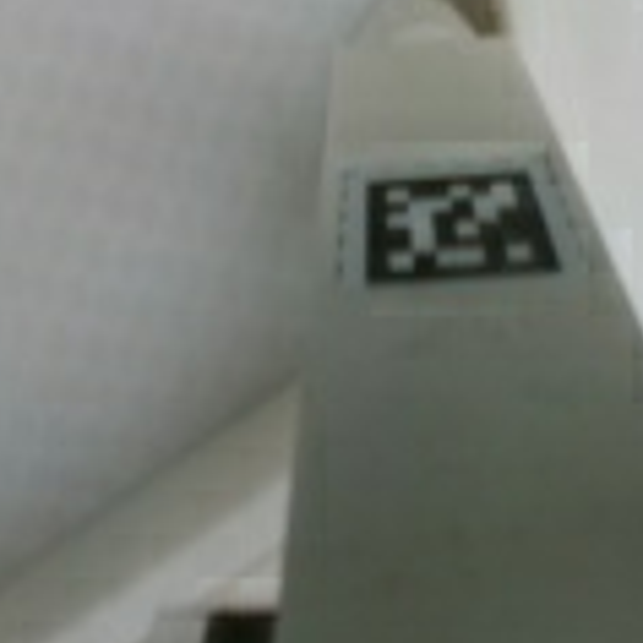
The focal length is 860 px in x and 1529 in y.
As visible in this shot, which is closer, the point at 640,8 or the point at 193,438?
the point at 640,8

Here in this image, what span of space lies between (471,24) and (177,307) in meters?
0.068

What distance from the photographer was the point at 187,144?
0.173m

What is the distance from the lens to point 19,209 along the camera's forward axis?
17.6 cm

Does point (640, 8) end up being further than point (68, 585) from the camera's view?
No

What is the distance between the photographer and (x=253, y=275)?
178 millimetres

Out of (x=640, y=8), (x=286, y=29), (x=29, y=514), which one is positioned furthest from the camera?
(x=29, y=514)

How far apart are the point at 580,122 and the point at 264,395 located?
0.238ft

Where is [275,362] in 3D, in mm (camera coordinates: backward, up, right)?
(-181, -5, -9)

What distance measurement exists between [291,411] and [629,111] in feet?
0.239

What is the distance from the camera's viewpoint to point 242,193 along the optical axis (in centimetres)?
17.5

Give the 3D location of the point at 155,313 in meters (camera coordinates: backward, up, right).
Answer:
(-0.180, 0.001, -0.033)

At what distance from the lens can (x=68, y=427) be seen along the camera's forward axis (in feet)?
0.606

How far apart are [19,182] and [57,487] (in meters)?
0.037

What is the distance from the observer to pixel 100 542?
0.591 ft

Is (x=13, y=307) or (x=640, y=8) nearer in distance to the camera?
(x=640, y=8)

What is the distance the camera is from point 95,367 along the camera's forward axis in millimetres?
182

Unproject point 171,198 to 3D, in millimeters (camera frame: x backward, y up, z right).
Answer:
(-175, 14, -30)

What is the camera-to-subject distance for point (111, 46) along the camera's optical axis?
169 millimetres

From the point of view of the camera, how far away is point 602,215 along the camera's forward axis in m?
0.151

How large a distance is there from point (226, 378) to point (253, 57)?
0.126 ft

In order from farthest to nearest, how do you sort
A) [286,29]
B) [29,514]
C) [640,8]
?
[29,514] > [286,29] > [640,8]
